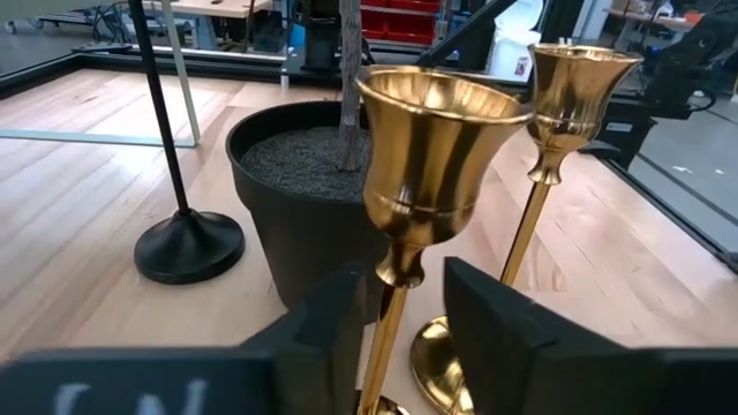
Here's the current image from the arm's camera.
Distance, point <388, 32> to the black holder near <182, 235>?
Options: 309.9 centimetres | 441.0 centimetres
441.0 centimetres

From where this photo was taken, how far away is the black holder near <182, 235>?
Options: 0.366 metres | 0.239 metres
0.239 metres

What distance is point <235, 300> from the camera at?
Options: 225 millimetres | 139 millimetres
225 millimetres

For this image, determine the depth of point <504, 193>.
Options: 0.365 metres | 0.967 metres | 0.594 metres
0.365 metres

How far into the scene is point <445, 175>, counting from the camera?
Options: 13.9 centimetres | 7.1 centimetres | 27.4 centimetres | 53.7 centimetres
7.1 centimetres

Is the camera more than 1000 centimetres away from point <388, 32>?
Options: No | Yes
No

